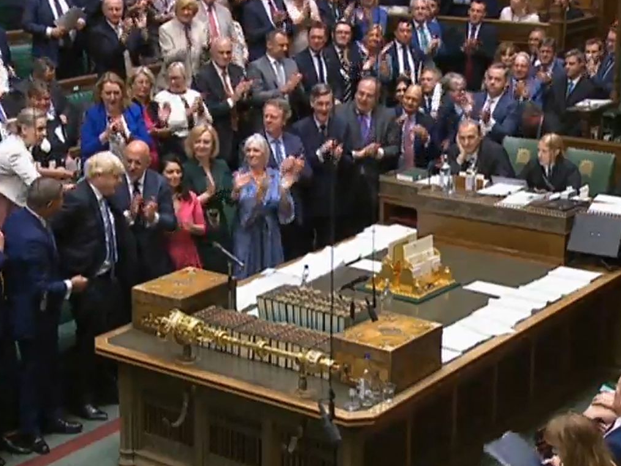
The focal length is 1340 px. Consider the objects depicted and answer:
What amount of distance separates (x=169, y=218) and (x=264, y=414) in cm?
148

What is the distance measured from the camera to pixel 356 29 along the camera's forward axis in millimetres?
9597

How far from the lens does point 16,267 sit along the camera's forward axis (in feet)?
18.0

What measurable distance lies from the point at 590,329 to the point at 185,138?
7.59 feet

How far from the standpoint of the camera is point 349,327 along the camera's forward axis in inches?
205

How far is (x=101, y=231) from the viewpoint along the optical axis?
232 inches

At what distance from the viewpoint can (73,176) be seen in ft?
22.0

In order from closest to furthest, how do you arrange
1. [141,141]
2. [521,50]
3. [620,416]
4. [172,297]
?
[620,416] → [172,297] → [141,141] → [521,50]

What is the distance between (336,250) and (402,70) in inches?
113

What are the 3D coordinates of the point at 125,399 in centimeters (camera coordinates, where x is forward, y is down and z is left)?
(544, 68, 76)

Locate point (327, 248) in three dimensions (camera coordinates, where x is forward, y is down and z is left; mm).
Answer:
(6795, 81, -84)

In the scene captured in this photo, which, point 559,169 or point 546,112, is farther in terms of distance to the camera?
point 546,112

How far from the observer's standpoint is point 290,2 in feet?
31.1

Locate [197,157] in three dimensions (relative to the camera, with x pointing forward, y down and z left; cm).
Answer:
(672, -38, 57)

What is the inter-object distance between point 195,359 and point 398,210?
2552 millimetres

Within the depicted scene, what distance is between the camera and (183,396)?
5.23 m

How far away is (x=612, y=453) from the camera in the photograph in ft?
14.0

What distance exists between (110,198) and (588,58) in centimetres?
532

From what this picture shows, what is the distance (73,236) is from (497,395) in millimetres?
1969

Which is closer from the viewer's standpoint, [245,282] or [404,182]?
[245,282]

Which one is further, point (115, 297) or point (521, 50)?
point (521, 50)

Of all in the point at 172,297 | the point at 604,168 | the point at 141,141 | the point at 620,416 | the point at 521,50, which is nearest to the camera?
the point at 620,416

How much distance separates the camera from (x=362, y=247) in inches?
265
